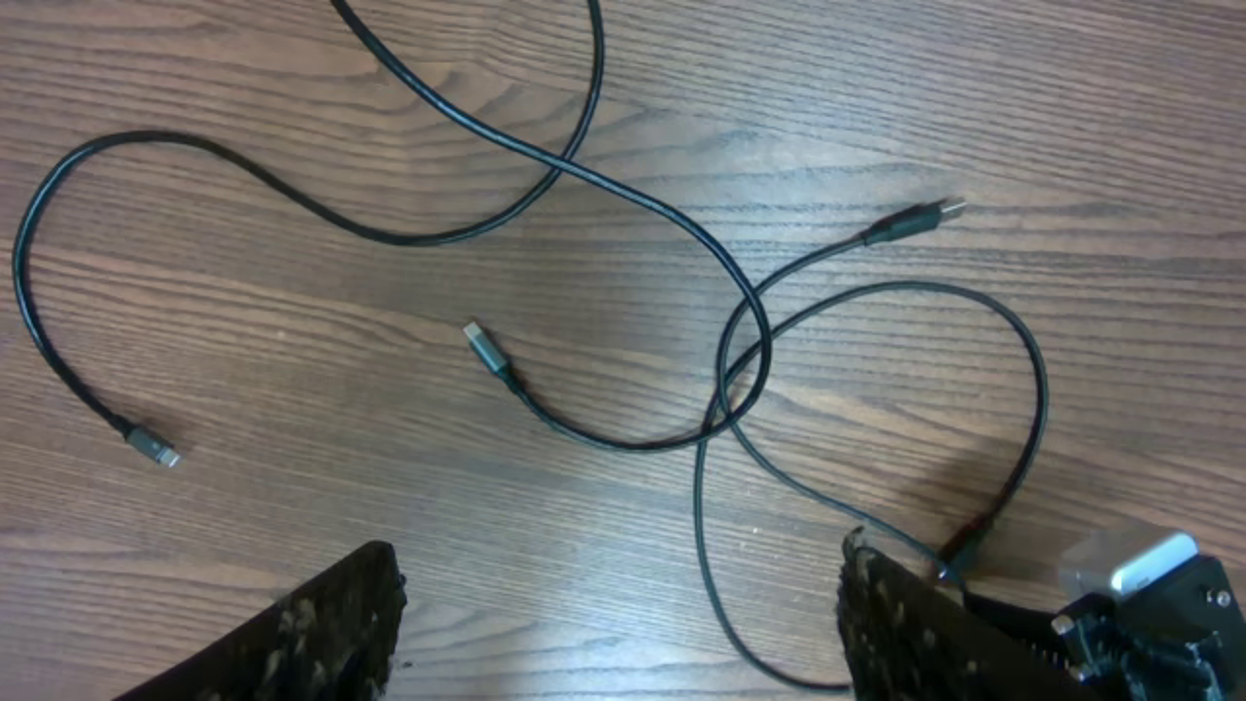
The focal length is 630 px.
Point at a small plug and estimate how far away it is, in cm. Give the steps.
Position in the image: (148, 444)
Edges: (129, 432), (177, 461)
Apparent span = sqrt((177 - 129)^2 + (461 - 432)^2) = 56 px
Real span: about 2.9 cm
Distance = focal length * real span / apparent span = 630 * 2.9 / 56 = 32.6 cm
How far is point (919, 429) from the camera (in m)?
0.33
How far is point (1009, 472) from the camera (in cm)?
33.8
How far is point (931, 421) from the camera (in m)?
0.33
